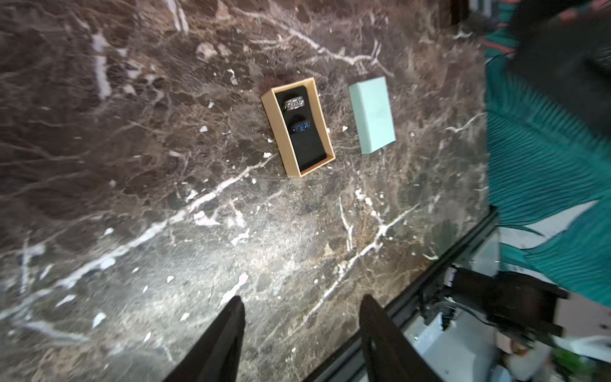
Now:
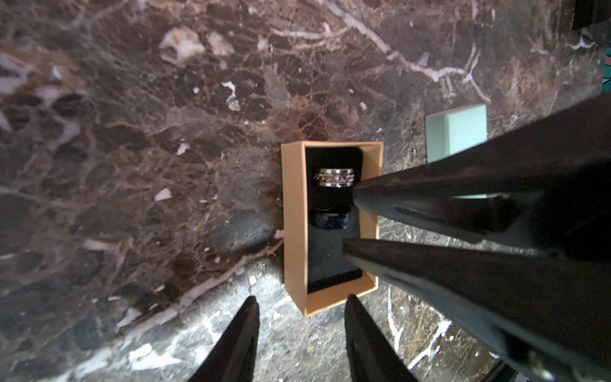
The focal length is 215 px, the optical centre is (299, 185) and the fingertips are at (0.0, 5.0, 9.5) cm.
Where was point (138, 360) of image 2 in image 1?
[198, 219]
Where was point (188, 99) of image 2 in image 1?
[211, 79]
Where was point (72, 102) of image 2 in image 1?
[160, 81]
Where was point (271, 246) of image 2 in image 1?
[262, 162]
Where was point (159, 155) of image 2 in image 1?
[200, 108]
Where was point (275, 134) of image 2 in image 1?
[257, 97]
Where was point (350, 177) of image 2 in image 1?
[302, 101]
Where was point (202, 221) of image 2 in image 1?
[224, 144]
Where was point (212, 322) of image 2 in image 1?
[234, 203]
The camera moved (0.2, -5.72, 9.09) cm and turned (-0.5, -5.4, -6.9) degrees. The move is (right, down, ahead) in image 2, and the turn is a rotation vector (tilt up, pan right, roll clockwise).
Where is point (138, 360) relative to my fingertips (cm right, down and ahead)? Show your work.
In image 1: (198, 219)
Lens distortion: small
With the camera's turn undone = (198, 219) rotated by (0.5, 5.4, 6.9) degrees = (219, 205)
Shift in y = 205 − 360 = -155 px
Pixels from centre = 205 − 185 = 20 px
Depth = (focal length × move down − pixels from centre × move ahead) ÷ shift = (215 × (-5.72) − 20 × 9.09) ÷ (-155) = (-1229.8 − 181.8) ÷ (-155) = -1411.6 ÷ (-155) = 9.1 cm
Right of the camera ≈ -6.9 cm
Down from the camera ≈ 7.0 cm
From the fingertips = (right, down, depth) − fingertips = (-6.9, 7.0, 9.1) − (0.0, 5.0, 9.5) = (-6.9, 2.0, -0.4) cm
Is that point where the fingertips would close? no
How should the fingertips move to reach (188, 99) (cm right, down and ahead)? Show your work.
In image 1: (211, 79)
Lens distortion: small
With the camera's turn undone = (211, 79) rotated by (0.5, 5.4, 6.9) degrees = (246, 72)
Shift in x = 246 − 188 = 58 px
Pixels from centre = 246 − 299 = -53 px
Depth = (focal length × move right − pixels from centre × move ahead) ÷ shift = (215 × 0.2 − (-53) × 9.09) ÷ 58 = (43 − (-481.77)) ÷ 58 = 524.77 ÷ 58 = 9.0 cm
Right of the camera ≈ -4.7 cm
Down from the camera ≈ -3.4 cm
From the fingertips = (right, down, depth) − fingertips = (-4.7, -3.4, 9.0) − (0.0, 5.0, 9.5) = (-4.7, -8.4, -0.5) cm
Is that point where the fingertips would close? no
